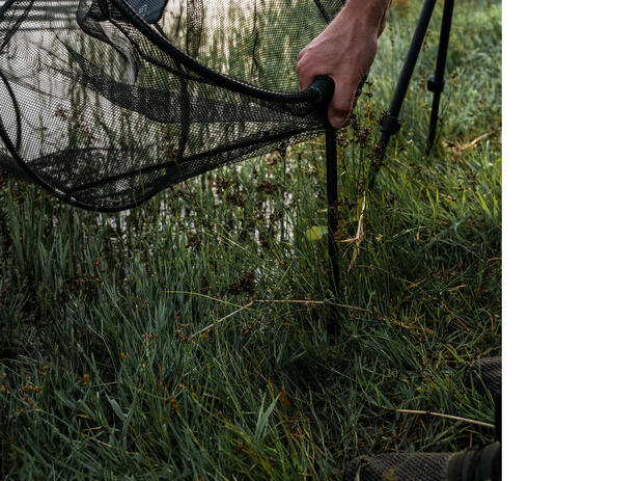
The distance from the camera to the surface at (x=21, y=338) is 4 ft.
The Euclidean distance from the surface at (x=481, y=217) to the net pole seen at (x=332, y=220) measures 1 ft.
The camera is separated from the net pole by 4 ft.
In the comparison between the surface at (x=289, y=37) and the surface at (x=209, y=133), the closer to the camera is the surface at (x=209, y=133).
